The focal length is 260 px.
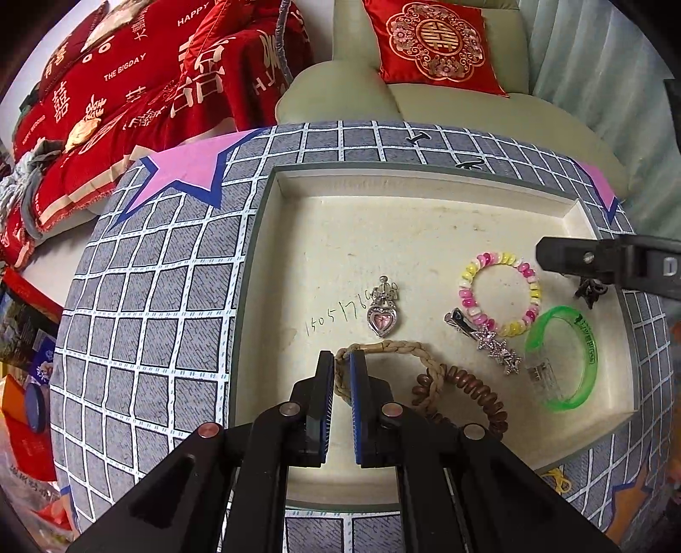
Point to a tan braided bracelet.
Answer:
(409,351)

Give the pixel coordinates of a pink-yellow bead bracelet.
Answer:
(500,293)

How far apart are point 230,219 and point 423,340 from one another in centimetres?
17.4

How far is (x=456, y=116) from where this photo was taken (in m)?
0.458

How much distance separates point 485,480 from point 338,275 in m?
0.143

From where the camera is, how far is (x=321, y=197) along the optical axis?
0.653 feet

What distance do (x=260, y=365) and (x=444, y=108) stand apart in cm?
64.5

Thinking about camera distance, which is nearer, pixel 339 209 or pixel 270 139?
pixel 339 209

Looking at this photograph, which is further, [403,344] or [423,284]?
[423,284]

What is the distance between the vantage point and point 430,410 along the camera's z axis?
0.127 meters

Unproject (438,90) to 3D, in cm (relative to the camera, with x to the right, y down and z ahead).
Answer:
(25.7, -54.4, 52.6)

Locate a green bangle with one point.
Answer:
(561, 362)

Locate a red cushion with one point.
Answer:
[434, 42]

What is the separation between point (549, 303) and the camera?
15.9cm

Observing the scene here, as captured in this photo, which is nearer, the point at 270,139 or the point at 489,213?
the point at 489,213

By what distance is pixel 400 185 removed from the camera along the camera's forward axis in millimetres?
188

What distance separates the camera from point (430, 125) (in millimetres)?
258

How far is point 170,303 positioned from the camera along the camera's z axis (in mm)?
168

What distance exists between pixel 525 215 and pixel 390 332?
0.174 m

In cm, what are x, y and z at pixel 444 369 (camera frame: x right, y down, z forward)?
(5.8, 4.5, 13.7)

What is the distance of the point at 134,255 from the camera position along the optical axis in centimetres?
18.7

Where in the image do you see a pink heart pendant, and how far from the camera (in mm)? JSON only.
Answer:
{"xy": [381, 317], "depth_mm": 153}

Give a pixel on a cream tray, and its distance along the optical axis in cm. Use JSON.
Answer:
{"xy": [426, 220], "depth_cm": 18.9}
